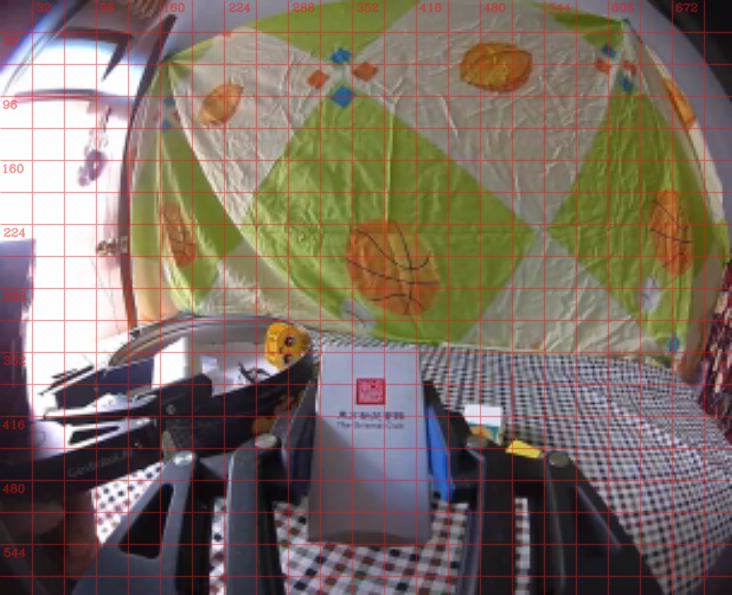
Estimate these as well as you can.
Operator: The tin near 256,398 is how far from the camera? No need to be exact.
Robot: 22 cm
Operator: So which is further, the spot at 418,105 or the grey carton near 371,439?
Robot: the spot at 418,105
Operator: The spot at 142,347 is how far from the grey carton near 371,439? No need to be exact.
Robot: 39 cm
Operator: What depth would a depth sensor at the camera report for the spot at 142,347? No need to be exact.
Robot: 30 cm
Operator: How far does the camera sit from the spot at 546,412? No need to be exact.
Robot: 28 cm
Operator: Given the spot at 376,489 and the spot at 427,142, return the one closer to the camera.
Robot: the spot at 376,489
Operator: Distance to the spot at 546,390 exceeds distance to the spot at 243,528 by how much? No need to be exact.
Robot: 28 cm
